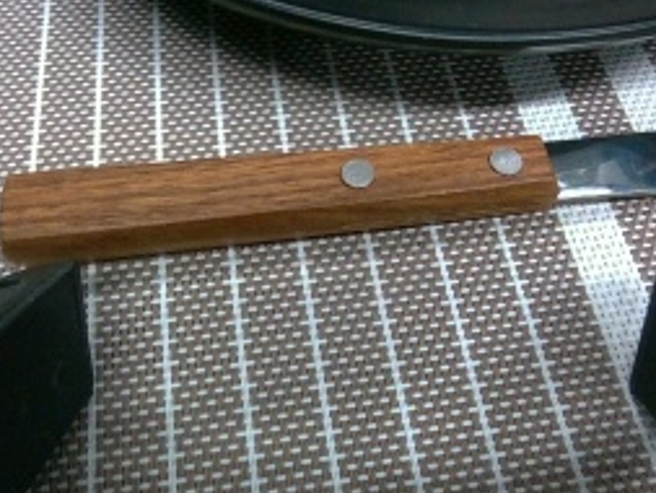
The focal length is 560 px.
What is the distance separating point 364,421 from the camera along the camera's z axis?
3.64 inches

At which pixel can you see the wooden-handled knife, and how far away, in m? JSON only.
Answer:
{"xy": [278, 201], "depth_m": 0.098}

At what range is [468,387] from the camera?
3.76 inches

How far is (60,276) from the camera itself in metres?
0.076

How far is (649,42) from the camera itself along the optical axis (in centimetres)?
13.3

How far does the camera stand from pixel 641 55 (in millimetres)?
131

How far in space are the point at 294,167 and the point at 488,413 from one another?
0.054 m

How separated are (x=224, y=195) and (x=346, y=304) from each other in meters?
0.029

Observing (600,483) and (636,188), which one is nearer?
(600,483)

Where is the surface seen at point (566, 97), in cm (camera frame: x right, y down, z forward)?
(5.2, -3.2, 12.5)

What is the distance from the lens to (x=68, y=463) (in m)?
0.088

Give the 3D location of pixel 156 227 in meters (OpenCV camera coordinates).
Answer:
(-0.029, -0.003, 0.096)

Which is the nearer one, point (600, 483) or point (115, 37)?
point (600, 483)

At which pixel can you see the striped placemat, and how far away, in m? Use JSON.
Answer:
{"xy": [304, 382], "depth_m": 0.095}

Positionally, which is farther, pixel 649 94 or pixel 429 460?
pixel 649 94

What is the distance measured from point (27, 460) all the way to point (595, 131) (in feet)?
0.391

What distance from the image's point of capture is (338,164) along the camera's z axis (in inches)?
3.99

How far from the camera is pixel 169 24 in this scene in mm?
131
